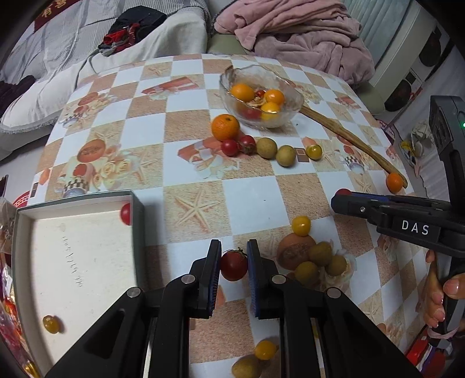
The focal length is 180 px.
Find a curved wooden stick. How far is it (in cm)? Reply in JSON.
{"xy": [330, 124], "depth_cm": 27.5}
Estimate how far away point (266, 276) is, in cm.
8.0
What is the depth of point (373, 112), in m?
0.643
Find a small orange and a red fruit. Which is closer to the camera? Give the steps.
Small orange: at (225, 125), depth ≈ 20.2 cm
Red fruit: at (233, 263), depth ≈ 10.9 cm
Depths: 10.9 < 20.2
Closer to the camera: red fruit
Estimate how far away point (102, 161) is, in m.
0.187
